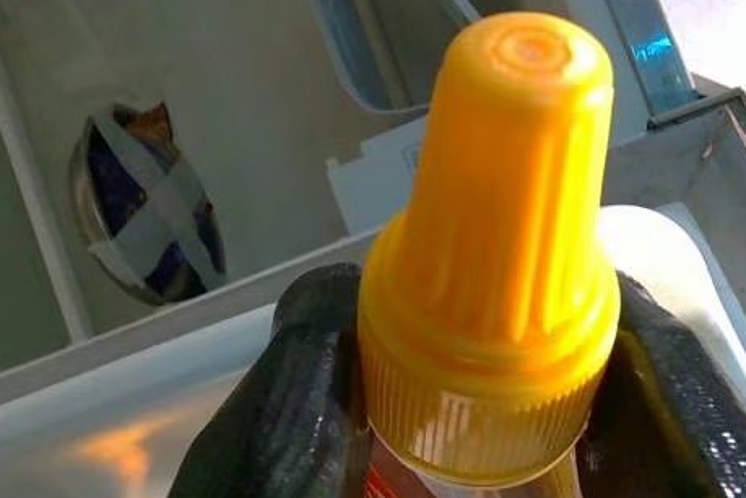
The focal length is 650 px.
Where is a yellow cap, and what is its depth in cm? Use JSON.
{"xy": [490, 295], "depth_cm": 6.3}
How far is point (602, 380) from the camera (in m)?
0.078
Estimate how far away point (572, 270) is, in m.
0.064
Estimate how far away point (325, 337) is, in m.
0.072
